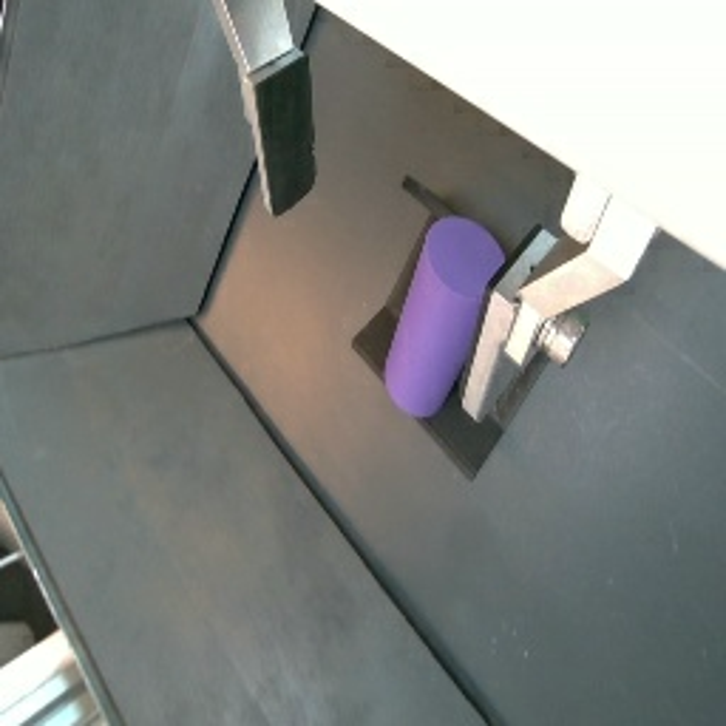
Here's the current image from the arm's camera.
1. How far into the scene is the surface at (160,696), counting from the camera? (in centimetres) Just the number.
35
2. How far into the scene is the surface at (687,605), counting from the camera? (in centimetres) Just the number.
29
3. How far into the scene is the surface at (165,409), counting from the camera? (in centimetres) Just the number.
44
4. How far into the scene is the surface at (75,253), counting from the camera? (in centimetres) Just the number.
43
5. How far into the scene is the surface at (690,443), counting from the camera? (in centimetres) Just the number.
28
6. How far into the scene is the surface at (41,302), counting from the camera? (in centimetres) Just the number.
44
